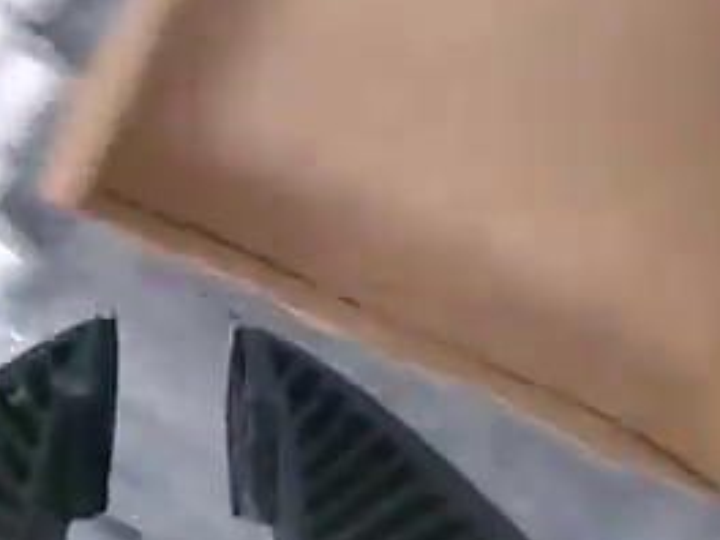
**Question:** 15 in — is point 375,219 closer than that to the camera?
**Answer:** Yes.

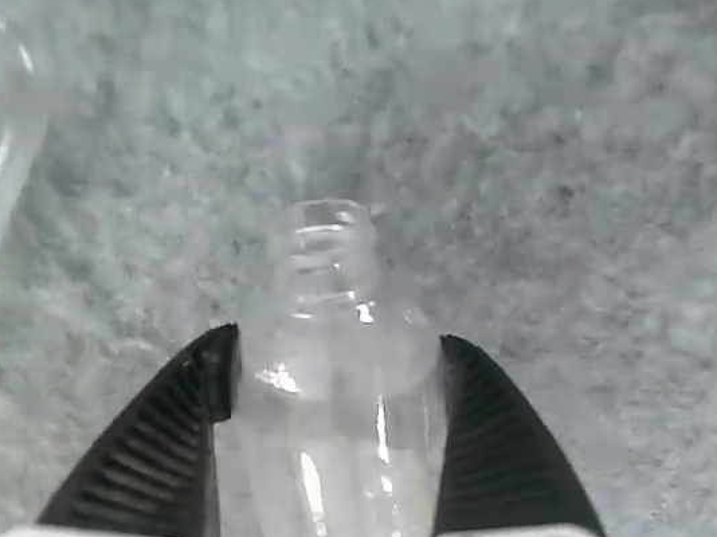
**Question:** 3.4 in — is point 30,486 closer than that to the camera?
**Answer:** No.

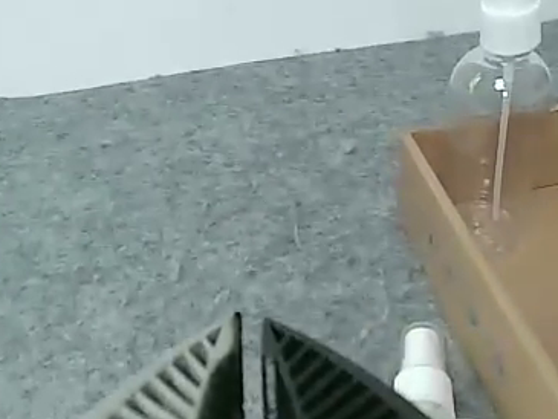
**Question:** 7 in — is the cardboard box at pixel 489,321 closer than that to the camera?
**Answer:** No.

